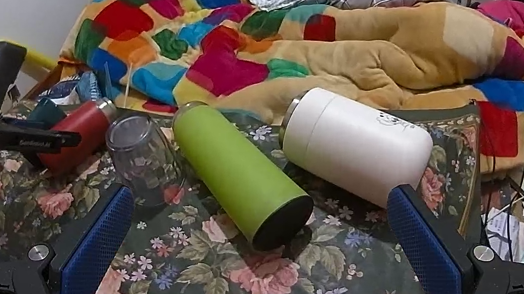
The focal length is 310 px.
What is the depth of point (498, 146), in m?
0.429
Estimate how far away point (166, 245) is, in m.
0.274
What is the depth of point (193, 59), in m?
0.766
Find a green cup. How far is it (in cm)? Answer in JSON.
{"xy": [241, 171], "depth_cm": 26.7}
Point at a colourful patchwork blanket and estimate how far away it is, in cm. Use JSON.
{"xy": [267, 52], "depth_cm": 71.4}
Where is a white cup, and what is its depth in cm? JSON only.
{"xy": [356, 147], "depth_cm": 25.7}
